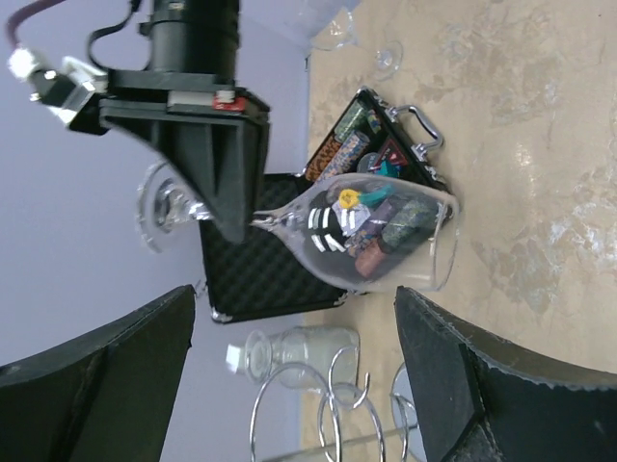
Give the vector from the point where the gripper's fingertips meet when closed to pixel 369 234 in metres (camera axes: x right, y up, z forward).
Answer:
(0.042, 0.024, 0.084)

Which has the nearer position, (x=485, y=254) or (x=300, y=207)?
(x=300, y=207)

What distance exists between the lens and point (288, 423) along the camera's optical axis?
712 millimetres

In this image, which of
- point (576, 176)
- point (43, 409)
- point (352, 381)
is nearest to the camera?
point (43, 409)

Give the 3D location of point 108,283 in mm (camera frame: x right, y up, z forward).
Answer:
(-327, -78, 591)

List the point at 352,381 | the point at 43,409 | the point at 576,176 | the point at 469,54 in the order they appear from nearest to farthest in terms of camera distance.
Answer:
the point at 43,409
the point at 576,176
the point at 469,54
the point at 352,381

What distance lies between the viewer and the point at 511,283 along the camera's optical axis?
16.76 inches

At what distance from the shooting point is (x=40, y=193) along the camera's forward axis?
1.857 ft

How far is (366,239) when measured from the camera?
0.766ft

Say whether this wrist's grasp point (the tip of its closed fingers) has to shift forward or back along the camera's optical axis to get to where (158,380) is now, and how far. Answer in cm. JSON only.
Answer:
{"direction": "back", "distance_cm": 3.7}

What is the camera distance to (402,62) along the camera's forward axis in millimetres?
626

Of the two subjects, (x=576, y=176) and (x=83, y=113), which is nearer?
(x=83, y=113)

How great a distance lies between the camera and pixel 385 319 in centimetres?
56.8

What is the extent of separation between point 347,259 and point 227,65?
0.489ft

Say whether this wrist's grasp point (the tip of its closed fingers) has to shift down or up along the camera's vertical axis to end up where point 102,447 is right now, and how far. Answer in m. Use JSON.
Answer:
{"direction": "down", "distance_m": 0.023}

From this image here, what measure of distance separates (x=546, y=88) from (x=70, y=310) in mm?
703

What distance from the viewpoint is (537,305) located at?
15.76 inches

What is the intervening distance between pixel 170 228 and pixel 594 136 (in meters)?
0.42

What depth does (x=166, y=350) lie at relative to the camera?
117 mm

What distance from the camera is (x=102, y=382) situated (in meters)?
0.08

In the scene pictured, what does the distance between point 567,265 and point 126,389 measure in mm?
424

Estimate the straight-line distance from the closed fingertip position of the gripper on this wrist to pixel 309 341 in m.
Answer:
0.28

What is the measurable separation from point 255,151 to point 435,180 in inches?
12.36

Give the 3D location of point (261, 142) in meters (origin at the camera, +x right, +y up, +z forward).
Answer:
(-0.036, 0.062, 0.254)

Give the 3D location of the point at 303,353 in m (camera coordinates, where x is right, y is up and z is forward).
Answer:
(-0.012, -0.127, 0.397)

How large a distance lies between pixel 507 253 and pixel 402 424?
271 millimetres

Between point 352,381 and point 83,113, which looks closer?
point 83,113
